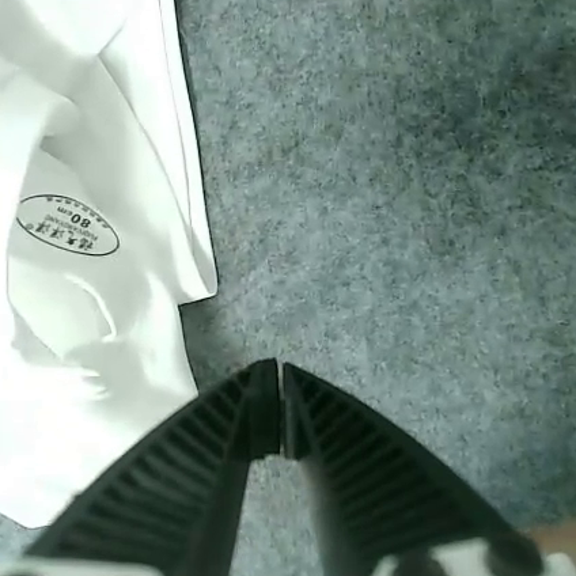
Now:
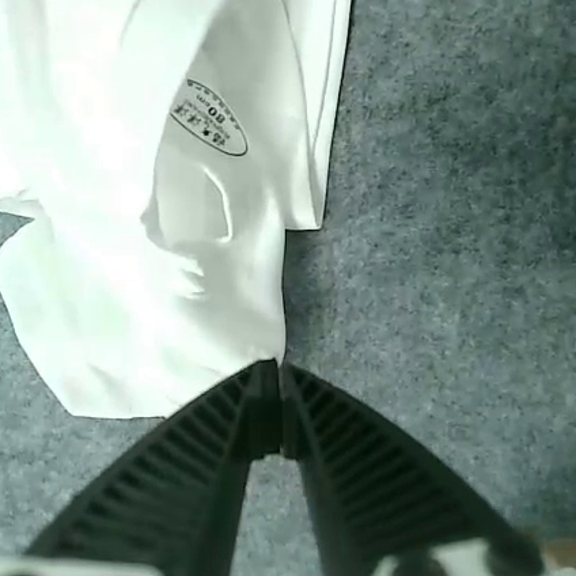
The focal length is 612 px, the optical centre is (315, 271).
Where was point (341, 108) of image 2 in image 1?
[206, 177]
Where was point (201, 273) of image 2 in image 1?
[96, 374]
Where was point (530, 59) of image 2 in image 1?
[363, 89]
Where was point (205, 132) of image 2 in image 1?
[70, 241]
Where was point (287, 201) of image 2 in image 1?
[174, 279]
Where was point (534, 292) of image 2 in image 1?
[427, 304]
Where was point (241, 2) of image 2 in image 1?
[86, 106]
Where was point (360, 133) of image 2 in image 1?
[230, 196]
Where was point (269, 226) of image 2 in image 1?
[160, 307]
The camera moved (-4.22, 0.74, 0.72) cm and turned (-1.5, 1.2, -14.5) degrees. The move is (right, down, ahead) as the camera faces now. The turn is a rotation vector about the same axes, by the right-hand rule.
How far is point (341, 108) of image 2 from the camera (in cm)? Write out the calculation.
In image 1: (206, 177)
Lens distortion: small
Without the rotation = (206, 177) rotated by (1.5, -1.2, 14.5) degrees = (222, 134)
Parallax in x = 222 - 341 = -119 px
Pixels from centre = 222 - 315 = -93 px
Depth = (focal length × move right - pixels from centre × move ahead) / parallax = (612 × (-4.22) - (-93) × 0.72) / (-119) = (-2582.64 - (-66.96)) / (-119) = -2515.68 / (-119) = 21.1 cm
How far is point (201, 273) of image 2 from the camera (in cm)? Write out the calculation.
In image 1: (96, 374)
Lens distortion: small
Without the rotation = (96, 374) rotated by (1.5, -1.2, 14.5) degrees = (65, 299)
Parallax in x = 65 - 201 = -136 px
Pixels from centre = 65 - 315 = -250 px
Depth = (focal length × move right - pixels from centre × move ahead) / parallax = (612 × (-4.22) - (-250) × 0.72) / (-136) = (-2582.64 - (-180)) / (-136) = -2402.64 / (-136) = 17.7 cm
